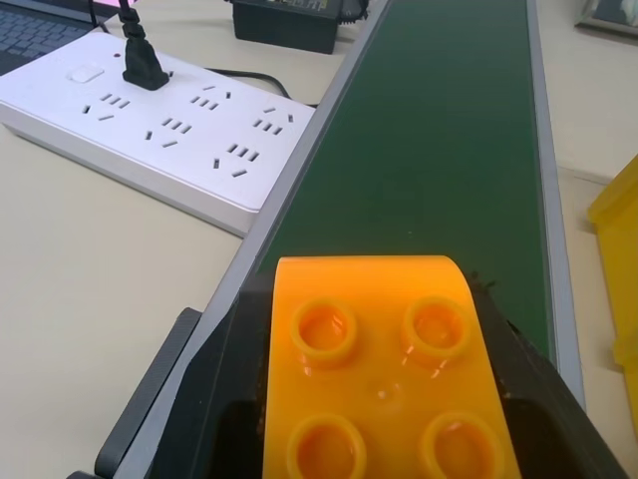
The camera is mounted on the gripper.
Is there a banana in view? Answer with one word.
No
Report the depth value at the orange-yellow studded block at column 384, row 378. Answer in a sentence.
The depth is 6.2 centimeters.
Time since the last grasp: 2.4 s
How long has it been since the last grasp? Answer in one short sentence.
It has been 2.4 s since the last grasp.
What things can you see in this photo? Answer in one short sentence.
There is an orange studded block, a dark green belt with grey edges, a white power strip with a black plug, part of a laptop, a black box-shaped device and a yellow object at the right edge.
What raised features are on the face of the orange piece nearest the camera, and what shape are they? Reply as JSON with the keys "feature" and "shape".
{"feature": "hollow studs", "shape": "round"}
